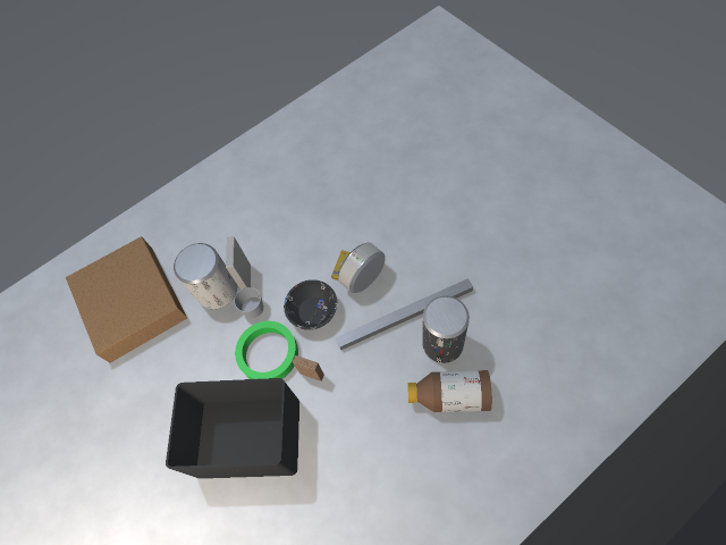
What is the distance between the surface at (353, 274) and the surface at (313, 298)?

103 mm.

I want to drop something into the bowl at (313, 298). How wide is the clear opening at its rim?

82 mm.

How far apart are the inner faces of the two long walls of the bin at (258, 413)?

112 mm.

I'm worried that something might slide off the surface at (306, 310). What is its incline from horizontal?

0 degrees.

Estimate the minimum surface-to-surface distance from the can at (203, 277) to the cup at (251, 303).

18 mm.

